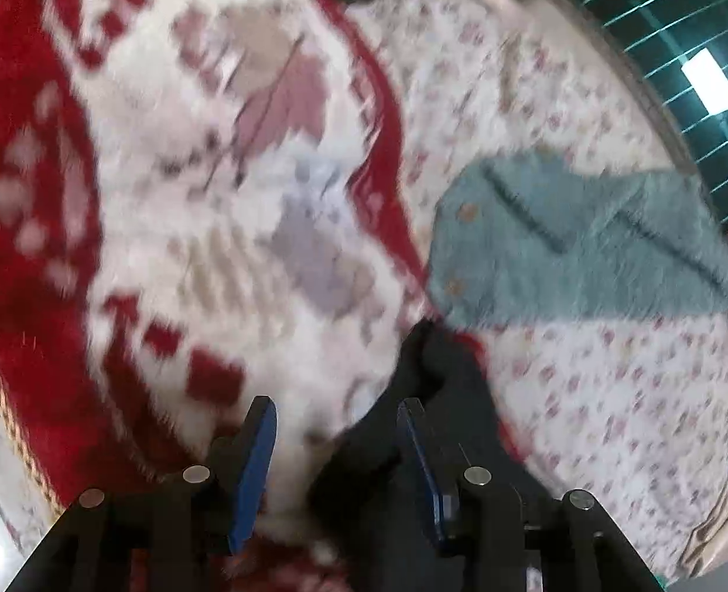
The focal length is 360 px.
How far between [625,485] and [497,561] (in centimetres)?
78.5

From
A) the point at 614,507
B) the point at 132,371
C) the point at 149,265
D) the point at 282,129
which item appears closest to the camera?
the point at 132,371

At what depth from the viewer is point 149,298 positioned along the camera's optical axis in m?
0.157

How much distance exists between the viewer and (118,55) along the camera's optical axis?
13.3cm

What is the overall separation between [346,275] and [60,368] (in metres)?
0.229

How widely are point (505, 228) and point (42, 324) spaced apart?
54.2 centimetres

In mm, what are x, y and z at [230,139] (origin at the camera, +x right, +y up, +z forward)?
(-94, 115, 231)

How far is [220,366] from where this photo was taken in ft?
0.543

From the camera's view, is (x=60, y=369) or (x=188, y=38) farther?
(x=188, y=38)

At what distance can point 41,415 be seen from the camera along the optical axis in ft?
0.314

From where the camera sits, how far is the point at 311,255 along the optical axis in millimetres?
279

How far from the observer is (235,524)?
0.063 m

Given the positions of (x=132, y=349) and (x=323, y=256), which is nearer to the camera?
(x=132, y=349)

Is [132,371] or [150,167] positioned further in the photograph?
[150,167]

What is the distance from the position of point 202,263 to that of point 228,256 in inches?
0.82

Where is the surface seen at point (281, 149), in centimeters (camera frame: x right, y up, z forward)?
(-6.7, 12.4, 28.2)

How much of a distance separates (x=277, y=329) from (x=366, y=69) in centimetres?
36.6

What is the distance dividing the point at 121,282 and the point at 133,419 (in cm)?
6.9

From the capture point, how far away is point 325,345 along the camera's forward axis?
0.234 metres

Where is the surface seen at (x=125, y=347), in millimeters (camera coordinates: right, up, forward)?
(-107, -22, 135)

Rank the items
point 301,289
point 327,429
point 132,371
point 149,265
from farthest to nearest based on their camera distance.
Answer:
point 301,289
point 327,429
point 149,265
point 132,371

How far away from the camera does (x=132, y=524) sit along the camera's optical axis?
0.058 metres

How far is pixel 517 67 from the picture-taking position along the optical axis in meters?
0.528
